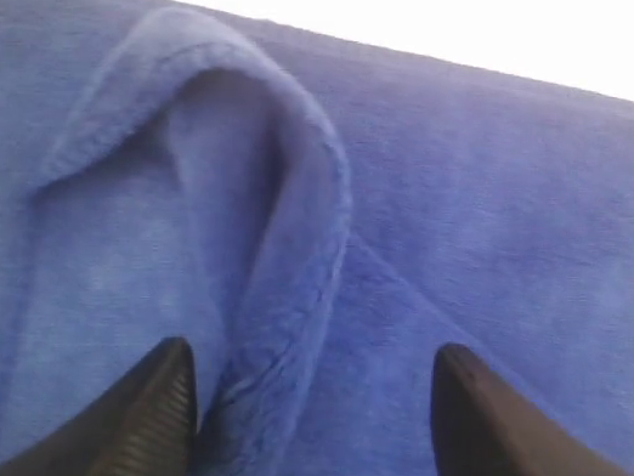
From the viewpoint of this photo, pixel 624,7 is 208 mm away.
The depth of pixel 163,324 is 167 mm.
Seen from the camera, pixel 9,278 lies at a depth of 170 mm.
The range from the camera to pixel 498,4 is 203 mm.
